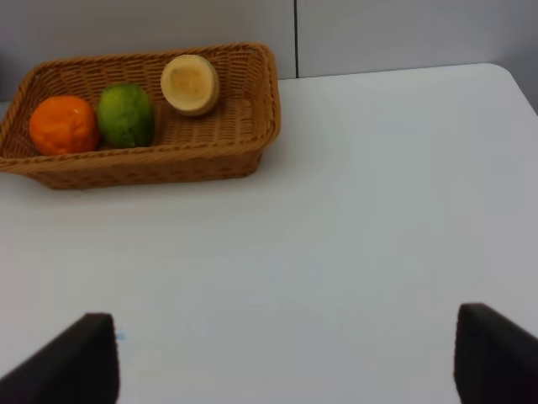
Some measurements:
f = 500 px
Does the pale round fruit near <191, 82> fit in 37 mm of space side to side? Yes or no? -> no
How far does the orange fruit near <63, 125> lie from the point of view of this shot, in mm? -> 519 mm
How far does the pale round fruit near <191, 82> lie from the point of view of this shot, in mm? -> 570 mm
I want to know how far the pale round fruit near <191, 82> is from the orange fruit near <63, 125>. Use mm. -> 143 mm
